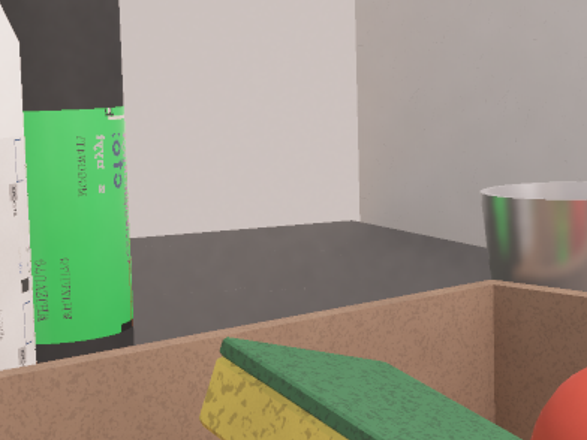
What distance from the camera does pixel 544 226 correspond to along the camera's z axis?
24.80 inches

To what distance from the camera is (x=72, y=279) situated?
71.5 centimetres

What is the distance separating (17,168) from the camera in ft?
1.829

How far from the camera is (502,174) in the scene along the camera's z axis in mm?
1303

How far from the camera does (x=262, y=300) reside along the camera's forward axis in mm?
1061
